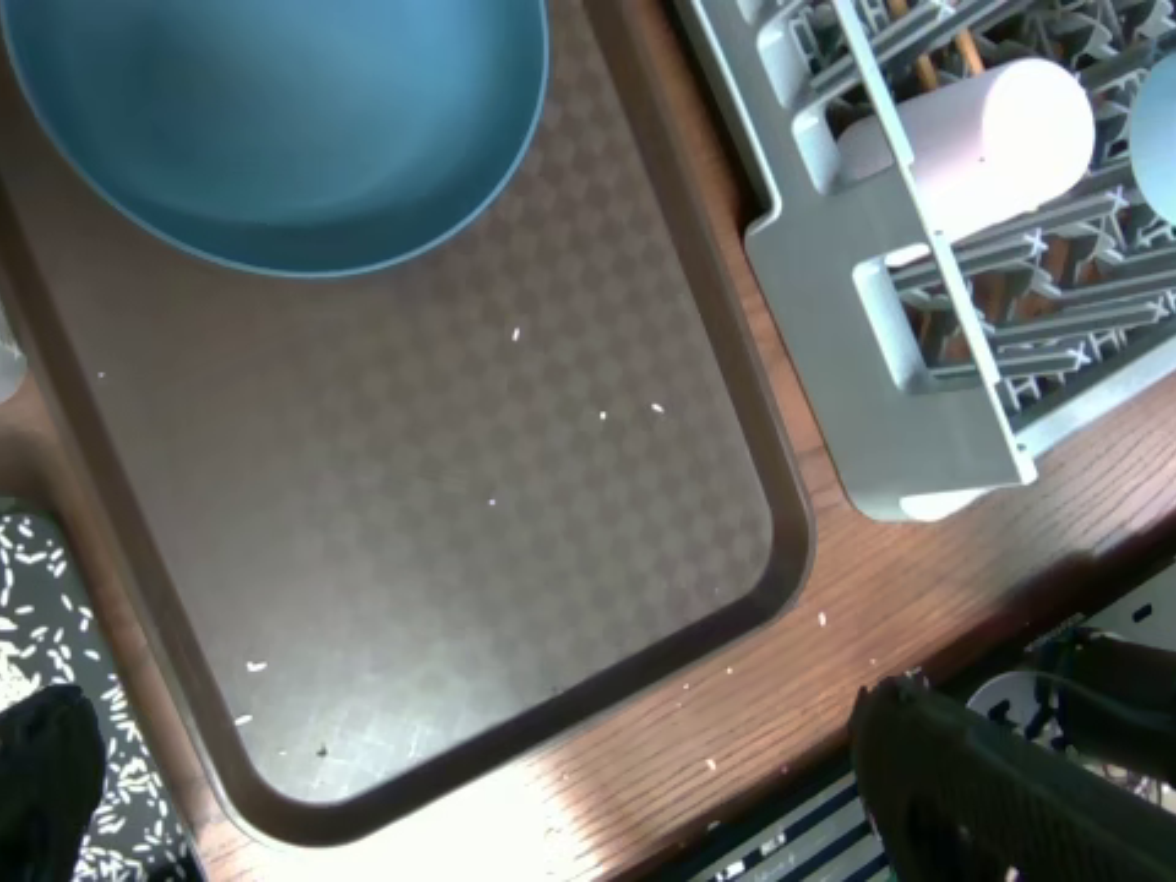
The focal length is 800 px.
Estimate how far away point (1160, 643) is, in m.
0.435
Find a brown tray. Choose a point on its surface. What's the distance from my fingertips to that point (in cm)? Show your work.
Where the fingertips would meet: at (463, 724), depth ≈ 9.5 cm
Brown tray: at (447, 476), depth ≈ 35.6 cm
Forward = object depth − fingertip depth = 35.6 − 9.5 = 26.1 cm
Right of the fingertips ≈ -1.0 cm
Down from the fingertips ≈ -1.9 cm
Total distance = √(forward² + right² + down²) = √(26.1² + (-1.0)² + (-1.9)²) = 26.2 cm
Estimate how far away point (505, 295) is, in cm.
36.6
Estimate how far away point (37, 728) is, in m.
0.083
